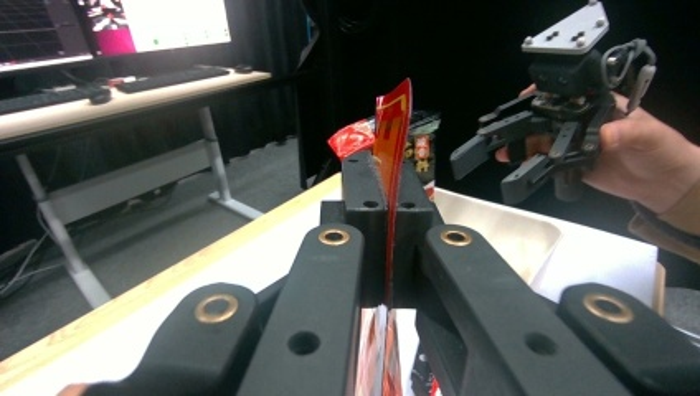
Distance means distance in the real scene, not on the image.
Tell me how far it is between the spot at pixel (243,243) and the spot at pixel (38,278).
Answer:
around 5.1 feet
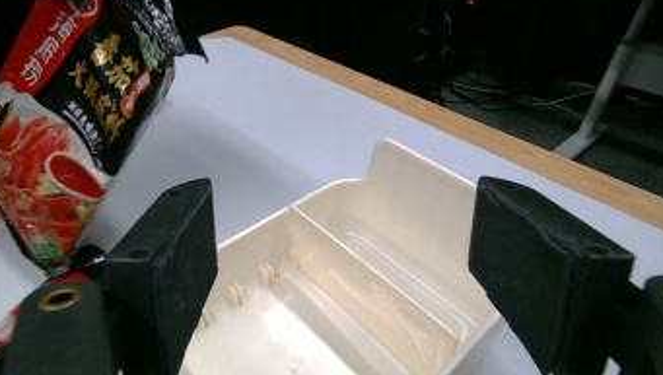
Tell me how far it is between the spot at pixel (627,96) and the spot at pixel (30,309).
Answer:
around 7.4 feet
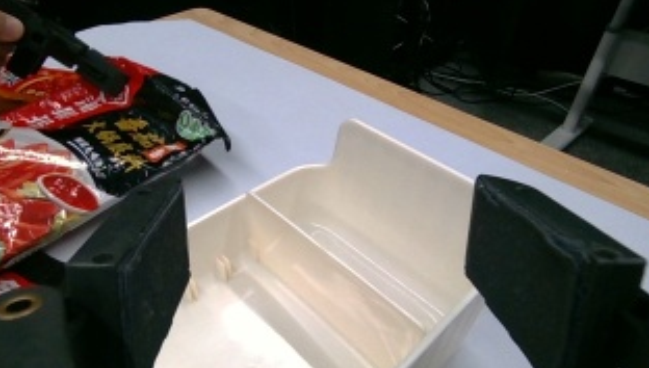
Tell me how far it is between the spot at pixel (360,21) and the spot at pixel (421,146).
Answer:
around 4.5 feet
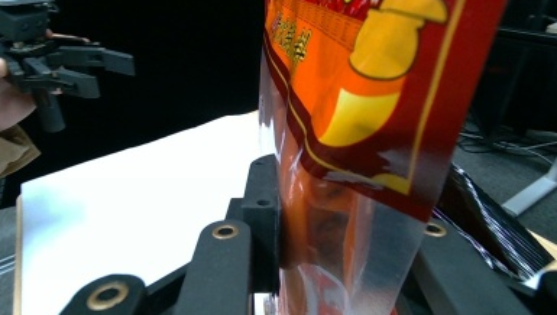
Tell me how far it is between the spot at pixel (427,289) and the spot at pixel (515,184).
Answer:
around 5.8 feet
